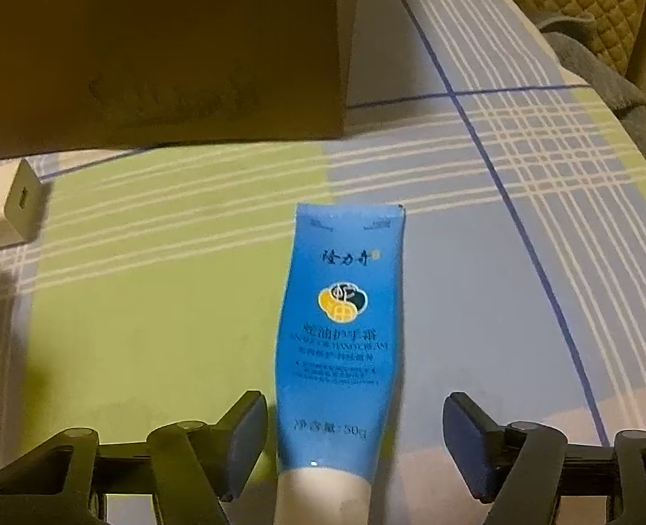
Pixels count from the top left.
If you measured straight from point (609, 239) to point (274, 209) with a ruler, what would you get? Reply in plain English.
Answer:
15.1 centimeters or so.
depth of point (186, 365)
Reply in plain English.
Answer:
Roughly 18.7 centimeters from the viewpoint.
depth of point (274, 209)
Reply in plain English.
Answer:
22.5 centimeters, roughly.
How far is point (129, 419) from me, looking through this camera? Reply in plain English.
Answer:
Estimated at 17.6 centimeters.
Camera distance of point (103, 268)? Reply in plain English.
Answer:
21.6 centimeters.
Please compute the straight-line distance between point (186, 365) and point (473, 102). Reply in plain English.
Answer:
Approximately 19.4 centimeters.
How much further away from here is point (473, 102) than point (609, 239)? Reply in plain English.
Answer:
5.4 centimeters, approximately.
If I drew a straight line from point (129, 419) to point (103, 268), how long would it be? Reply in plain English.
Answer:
Best guess: 7.4 centimeters.
